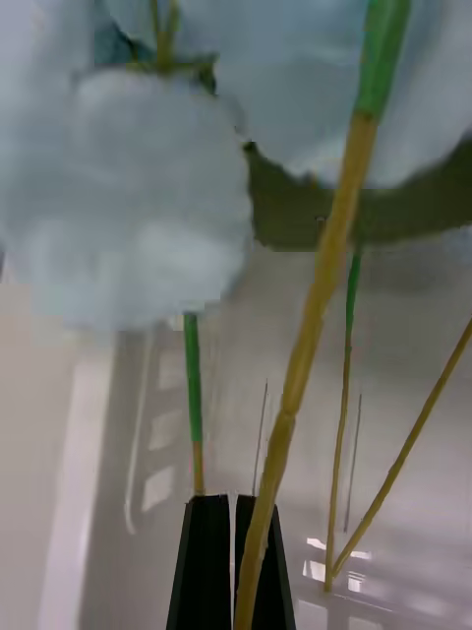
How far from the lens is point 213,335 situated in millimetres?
229

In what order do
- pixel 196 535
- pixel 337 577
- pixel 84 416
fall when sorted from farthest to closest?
pixel 337 577, pixel 84 416, pixel 196 535

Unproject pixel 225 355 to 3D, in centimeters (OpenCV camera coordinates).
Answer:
(-0.5, 2.3, 22.3)

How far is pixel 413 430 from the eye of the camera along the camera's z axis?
19.7 cm

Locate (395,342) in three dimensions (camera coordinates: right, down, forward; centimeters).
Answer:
(8.6, 1.4, 20.4)

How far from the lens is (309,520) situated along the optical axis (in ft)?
0.680

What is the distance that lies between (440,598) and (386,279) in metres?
0.162

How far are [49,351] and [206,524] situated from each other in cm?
21.6

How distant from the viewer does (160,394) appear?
6.61 inches

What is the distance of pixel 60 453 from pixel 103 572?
0.468 ft

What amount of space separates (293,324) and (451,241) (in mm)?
93

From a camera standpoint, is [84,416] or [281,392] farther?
[281,392]

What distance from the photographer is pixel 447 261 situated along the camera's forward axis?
0.200 metres

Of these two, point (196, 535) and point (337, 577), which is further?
point (337, 577)

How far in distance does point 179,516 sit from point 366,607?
0.106 meters

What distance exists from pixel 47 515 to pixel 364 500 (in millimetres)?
208

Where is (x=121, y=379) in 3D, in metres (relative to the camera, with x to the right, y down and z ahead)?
(-0.041, 0.024, 0.142)

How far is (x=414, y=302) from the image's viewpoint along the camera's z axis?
0.667 ft

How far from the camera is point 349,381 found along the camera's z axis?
0.685ft

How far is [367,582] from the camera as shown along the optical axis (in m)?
0.197

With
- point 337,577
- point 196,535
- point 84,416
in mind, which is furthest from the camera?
point 337,577

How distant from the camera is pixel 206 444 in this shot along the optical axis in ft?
0.727
